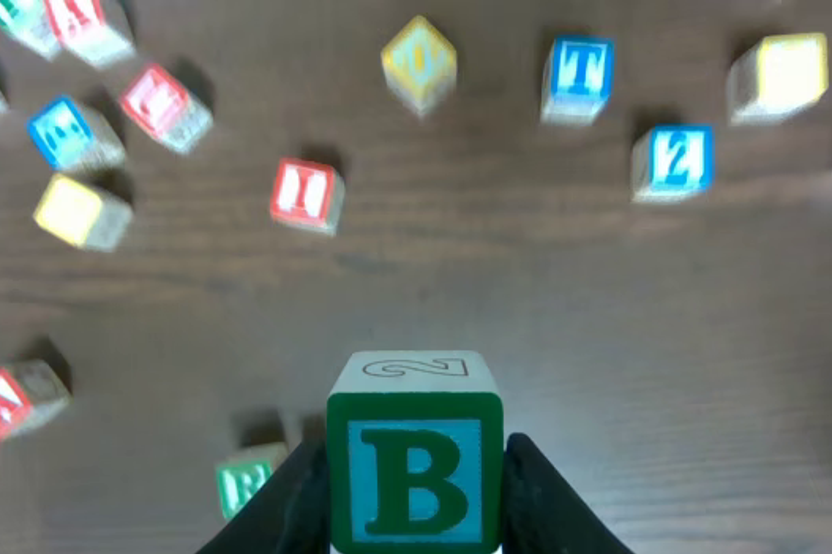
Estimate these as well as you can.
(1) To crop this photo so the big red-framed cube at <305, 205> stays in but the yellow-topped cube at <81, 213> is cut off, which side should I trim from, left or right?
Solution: Left.
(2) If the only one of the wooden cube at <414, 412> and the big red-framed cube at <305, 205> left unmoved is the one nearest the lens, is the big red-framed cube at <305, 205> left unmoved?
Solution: No.
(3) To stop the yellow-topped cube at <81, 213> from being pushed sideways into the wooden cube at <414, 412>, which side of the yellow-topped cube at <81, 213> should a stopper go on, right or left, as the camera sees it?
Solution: Right.
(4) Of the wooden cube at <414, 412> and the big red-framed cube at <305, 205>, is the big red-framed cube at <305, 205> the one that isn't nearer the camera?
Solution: Yes.
